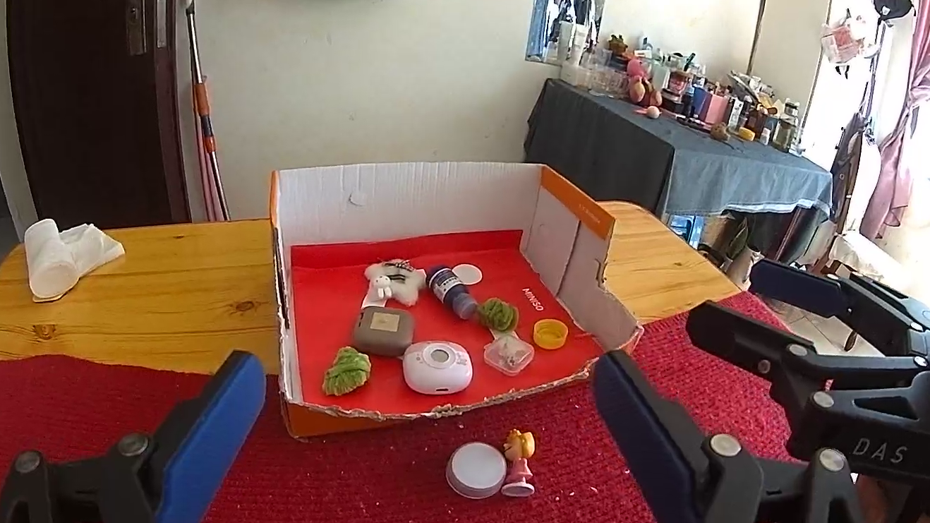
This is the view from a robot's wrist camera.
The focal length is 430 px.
1. The yellow cap at (x=551, y=333) stays where it is. Does the plush toy need to be moved left or right to reach it?
[1] left [2] right
2
2. To place the dark bottle at the cardboard box at (x=420, y=187), would a person move it down or up in the picture?
[1] down [2] up
2
3. quick one: does the yellow cap at (x=551, y=333) move right or left to get to the grey case at (x=383, y=332)?
[1] left [2] right
1
